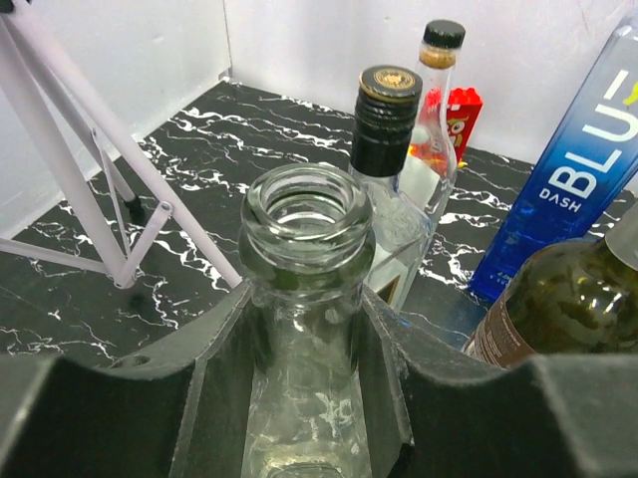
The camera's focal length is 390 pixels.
**Question:** Is the black cap at (444, 34) nearer the camera than the wine bottle at (570, 301), or is it the reverse?
**Answer:** wine bottle

**Question:** How far should the jaws open to grab the black cap at (444, 34), in inches? A rough figure will do. Leave out the unit.
**Answer:** 1

